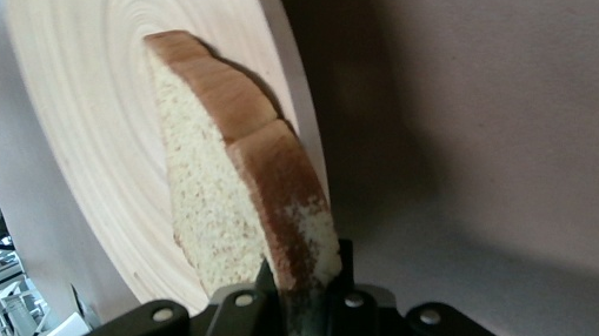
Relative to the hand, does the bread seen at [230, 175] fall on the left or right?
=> Left
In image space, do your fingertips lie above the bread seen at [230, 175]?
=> No
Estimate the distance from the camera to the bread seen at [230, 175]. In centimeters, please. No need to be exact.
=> 13 cm
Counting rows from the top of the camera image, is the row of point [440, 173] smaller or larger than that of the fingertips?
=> Smaller
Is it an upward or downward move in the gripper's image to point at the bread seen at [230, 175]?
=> Up
